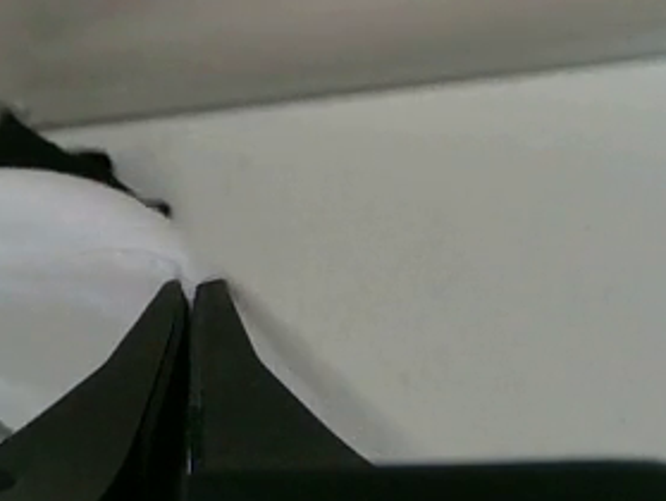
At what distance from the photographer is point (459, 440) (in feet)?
1.868

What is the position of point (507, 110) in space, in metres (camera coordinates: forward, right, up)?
(0.628, 0.113, 0.092)

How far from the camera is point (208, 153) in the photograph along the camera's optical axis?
0.759m

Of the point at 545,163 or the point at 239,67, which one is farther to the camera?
the point at 239,67

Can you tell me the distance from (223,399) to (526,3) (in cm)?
53.1

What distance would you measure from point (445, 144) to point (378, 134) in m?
0.055

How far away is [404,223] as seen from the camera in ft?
2.096

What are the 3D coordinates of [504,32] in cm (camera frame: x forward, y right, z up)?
(62.1, 11.1, 14.3)

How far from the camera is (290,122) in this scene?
724mm

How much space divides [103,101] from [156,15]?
0.175m

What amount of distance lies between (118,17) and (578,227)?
1.220 feet

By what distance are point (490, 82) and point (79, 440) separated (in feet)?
1.925

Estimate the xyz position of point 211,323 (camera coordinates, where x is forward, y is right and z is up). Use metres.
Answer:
(0.123, -0.016, -0.009)

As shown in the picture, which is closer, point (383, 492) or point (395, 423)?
point (383, 492)

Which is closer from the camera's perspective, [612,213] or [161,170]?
[612,213]

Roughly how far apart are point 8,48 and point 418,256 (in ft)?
1.396

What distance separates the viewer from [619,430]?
1.727ft

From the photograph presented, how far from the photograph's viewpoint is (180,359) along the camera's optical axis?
0.114 metres

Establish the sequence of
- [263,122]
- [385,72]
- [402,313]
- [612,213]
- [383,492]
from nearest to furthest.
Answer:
[383,492]
[612,213]
[402,313]
[385,72]
[263,122]

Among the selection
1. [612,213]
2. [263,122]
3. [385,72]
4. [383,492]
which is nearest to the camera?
[383,492]

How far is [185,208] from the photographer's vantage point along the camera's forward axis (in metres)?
0.751

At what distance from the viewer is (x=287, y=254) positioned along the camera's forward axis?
0.681 metres

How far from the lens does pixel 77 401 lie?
0.096 meters
